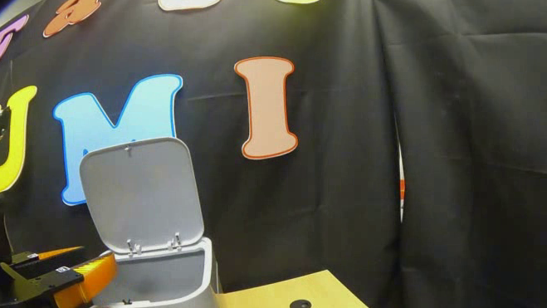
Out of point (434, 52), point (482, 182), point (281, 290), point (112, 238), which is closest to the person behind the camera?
point (112, 238)

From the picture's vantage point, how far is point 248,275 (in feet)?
2.200

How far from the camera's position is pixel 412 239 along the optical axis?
1.963 ft

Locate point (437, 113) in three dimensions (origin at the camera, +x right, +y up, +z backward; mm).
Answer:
(368, 126, -529)

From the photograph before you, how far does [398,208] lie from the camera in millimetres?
661

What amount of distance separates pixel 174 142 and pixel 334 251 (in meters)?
0.597

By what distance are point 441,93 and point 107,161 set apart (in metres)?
0.665

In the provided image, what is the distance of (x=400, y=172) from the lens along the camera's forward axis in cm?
65.6

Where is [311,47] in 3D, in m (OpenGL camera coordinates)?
(0.093, 0.348, -0.704)

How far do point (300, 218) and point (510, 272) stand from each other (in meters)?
0.567

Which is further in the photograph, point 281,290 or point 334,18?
point 334,18

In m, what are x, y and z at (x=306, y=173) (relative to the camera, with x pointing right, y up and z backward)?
(0.090, -0.061, -0.720)

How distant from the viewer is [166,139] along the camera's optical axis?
0.360m

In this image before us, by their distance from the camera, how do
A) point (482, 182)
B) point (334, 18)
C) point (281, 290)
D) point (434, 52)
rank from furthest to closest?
point (334, 18) > point (281, 290) > point (434, 52) > point (482, 182)

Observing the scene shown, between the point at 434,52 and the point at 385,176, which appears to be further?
the point at 385,176

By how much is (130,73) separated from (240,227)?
1.741ft

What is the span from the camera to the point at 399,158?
25.80 inches

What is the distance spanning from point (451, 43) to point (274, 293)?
2.790 ft

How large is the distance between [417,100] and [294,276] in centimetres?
65.7

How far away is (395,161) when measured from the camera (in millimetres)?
657

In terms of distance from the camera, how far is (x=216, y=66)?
2.045 feet

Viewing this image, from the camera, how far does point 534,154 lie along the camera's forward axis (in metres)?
0.311
